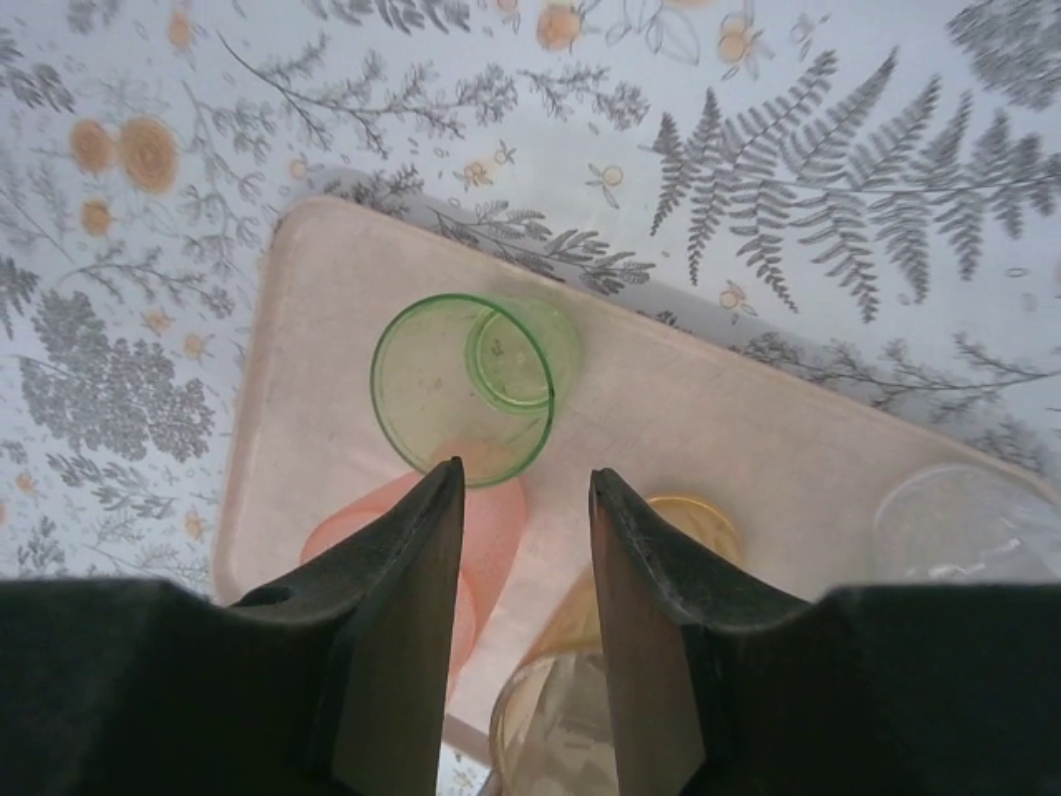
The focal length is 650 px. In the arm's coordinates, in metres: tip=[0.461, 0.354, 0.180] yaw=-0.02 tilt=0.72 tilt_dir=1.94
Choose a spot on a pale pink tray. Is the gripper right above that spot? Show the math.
Pale pink tray: at (668, 410)
Spot straight below the gripper: (640, 366)
Gap right in the image ≈ 0.013 m
Gap up in the image ≈ -0.019 m
Image right, in the arm's axes = (cos(yaw), sin(yaw)) = (cos(-0.02), sin(-0.02)) = (1.000, -0.020)
Image up, in the arm's axes = (-sin(yaw), cos(yaw)) = (0.020, 1.000)
Move = gap right · image right + gap up · image up = 0.013 · (1.000, -0.020) + (-0.019) · (0.020, 1.000) = (0.013, -0.019) m
Goal = tip + move = (0.461, 0.354) + (0.013, -0.019) = (0.474, 0.335) m
Length of the move = √(0.013² + (-0.019)²) = 0.023 m
Lined up (within 0.02 m)? 0.023 ≥ 0.02, so no
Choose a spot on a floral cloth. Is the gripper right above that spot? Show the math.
Floral cloth: at (816, 183)
Spot straight below the gripper: (640, 366)
Gap right in the image ≈ 0.068 m
Gap up in the image ≈ 0.078 m
Image right, in the arm's axes = (cos(yaw), sin(yaw)) = (cos(-0.02), sin(-0.02)) = (1.000, -0.020)
Image up, in the arm's axes = (-sin(yaw), cos(yaw)) = (0.020, 1.000)
Move = gap right · image right + gap up · image up = 0.068 · (1.000, -0.020) + 0.078 · (0.020, 1.000) = (0.070, 0.077) m
Goal = tip + move = (0.461, 0.354) + (0.070, 0.077) = (0.531, 0.431) m
Length of the move = √(0.070² + 0.077²) = 0.104 m
Lined up (within 0.02 m)? 0.104 ≥ 0.02, so no
